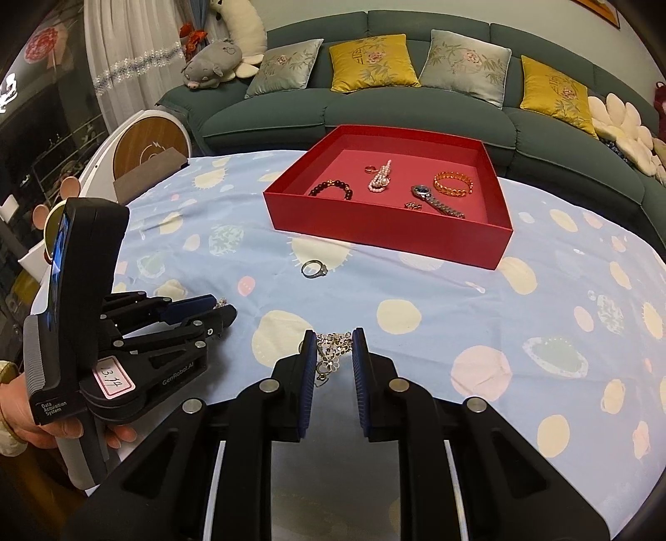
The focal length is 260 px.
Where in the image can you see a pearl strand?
[378, 180]

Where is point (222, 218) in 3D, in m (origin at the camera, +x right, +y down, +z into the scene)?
(-0.146, -0.068, 0.310)

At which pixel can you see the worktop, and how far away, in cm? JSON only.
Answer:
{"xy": [458, 316], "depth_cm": 18.1}

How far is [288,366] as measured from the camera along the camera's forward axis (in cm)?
8.8

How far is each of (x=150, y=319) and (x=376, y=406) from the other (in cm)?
18.5

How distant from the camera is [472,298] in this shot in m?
0.19

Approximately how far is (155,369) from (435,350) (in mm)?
176

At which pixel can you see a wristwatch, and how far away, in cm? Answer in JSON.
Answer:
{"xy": [427, 197], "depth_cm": 28.8}

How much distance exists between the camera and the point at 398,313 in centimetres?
19.1

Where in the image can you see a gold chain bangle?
[453, 185]

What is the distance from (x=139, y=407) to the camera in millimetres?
84

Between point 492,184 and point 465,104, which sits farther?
point 465,104

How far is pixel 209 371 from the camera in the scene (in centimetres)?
17.2

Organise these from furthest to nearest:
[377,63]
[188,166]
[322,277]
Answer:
1. [377,63]
2. [188,166]
3. [322,277]

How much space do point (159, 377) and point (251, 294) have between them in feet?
0.42

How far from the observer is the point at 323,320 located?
0.20 metres

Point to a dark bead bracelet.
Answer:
(331, 187)

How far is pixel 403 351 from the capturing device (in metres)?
0.17

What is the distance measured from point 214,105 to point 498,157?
136.5cm

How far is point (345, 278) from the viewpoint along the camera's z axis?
219 millimetres

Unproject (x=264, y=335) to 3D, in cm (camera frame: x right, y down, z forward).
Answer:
(-5.4, 5.2, 19.1)

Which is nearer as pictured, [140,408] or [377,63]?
[140,408]
